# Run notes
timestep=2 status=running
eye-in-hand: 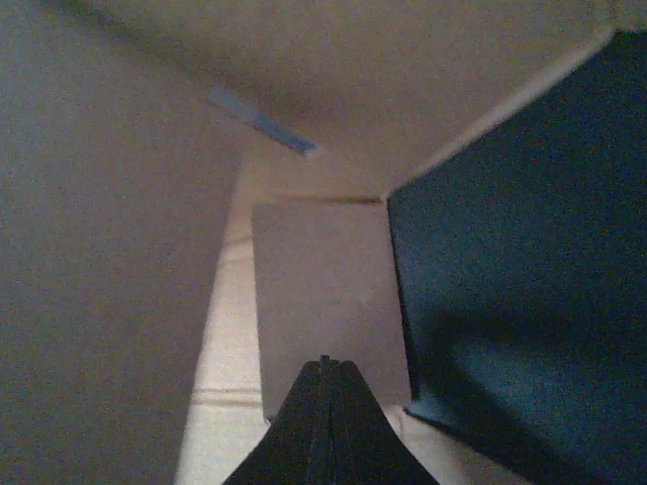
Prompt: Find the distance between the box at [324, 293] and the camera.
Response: 4.4 inches

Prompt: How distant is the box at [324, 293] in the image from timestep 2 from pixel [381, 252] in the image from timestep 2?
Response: 0.8 inches

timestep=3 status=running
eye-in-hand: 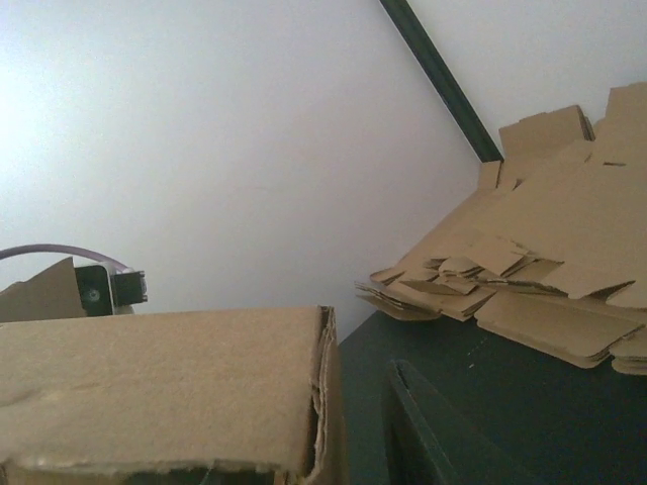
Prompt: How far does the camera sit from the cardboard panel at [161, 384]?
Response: 3.0 inches

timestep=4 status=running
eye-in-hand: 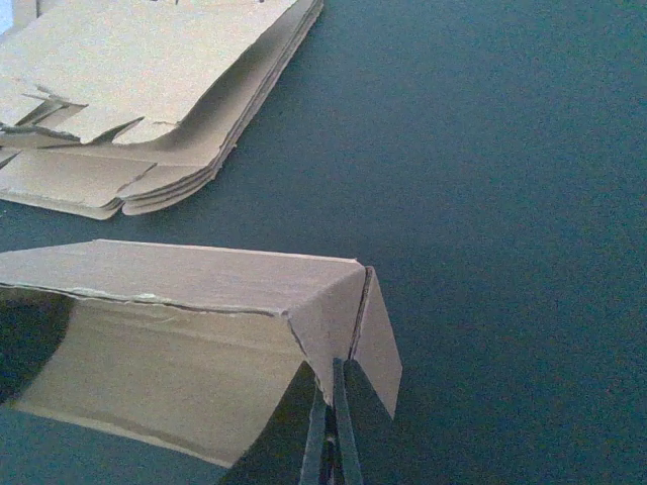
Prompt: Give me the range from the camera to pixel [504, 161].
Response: 10.0 inches

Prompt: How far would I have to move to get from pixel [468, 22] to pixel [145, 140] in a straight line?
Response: 11.7 inches

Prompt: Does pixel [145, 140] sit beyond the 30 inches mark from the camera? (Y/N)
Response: N

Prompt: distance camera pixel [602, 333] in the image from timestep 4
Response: 7.2 inches

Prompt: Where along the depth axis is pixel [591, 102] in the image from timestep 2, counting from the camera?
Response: 3.5 inches

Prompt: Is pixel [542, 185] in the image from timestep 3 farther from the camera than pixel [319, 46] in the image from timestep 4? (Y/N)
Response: Y

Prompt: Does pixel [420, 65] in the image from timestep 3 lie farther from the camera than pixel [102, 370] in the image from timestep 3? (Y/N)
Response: Y

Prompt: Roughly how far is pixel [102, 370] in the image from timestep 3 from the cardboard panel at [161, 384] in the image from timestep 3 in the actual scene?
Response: 0.7 inches

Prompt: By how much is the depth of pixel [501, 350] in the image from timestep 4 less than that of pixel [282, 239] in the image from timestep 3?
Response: 21.7 inches

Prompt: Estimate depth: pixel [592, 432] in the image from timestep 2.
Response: 3.2 inches

